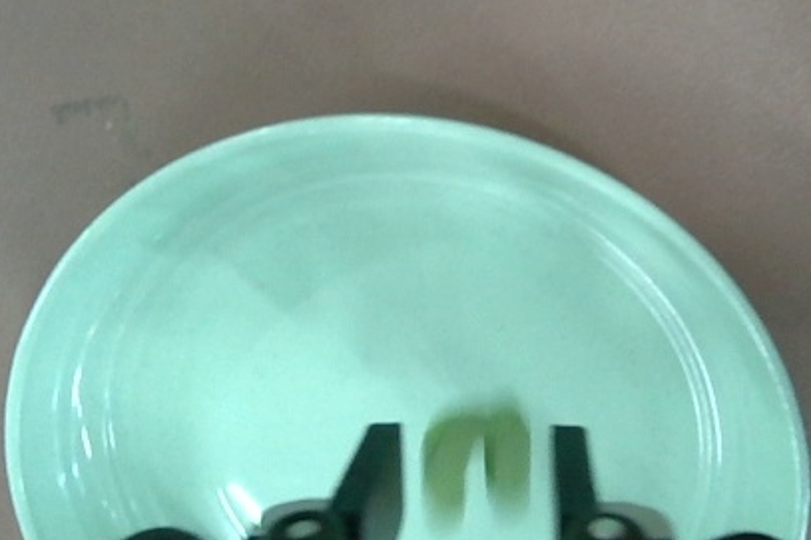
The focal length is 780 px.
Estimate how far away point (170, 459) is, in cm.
20.6
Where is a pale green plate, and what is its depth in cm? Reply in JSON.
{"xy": [313, 279], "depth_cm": 18.9}
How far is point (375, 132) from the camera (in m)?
0.166
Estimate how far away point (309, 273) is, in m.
0.188
